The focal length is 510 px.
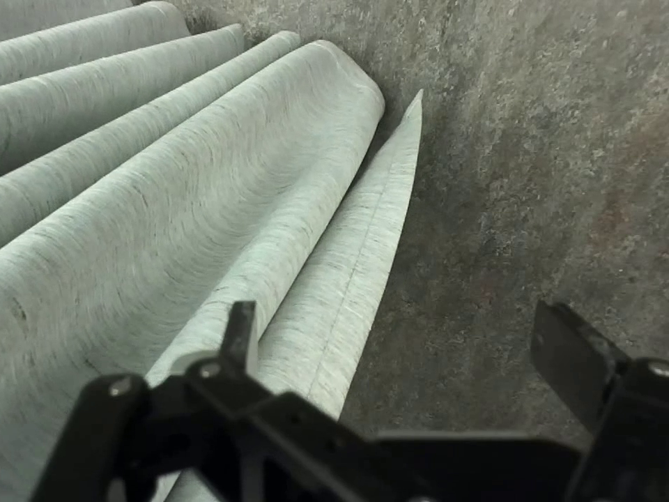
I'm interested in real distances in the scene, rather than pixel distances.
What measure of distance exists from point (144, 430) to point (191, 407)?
11 mm

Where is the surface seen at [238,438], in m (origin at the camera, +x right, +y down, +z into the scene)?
(-0.018, 0.036, 0.096)

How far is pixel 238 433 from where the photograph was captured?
9.5 cm

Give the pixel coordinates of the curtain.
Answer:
[158,210]

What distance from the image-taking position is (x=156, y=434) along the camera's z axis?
0.356 ft

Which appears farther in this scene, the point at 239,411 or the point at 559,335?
the point at 559,335

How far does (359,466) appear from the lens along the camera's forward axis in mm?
80

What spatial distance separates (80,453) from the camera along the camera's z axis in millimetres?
86

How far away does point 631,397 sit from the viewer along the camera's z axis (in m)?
0.105

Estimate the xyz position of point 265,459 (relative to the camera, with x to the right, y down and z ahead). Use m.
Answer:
(-0.013, 0.038, 0.092)

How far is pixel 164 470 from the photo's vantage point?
113 millimetres

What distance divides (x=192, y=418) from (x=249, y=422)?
0.026 metres

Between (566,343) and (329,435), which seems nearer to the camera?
(329,435)

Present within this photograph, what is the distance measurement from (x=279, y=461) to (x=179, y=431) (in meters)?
0.035

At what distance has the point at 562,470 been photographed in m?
0.091

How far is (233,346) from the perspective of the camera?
12.9 centimetres
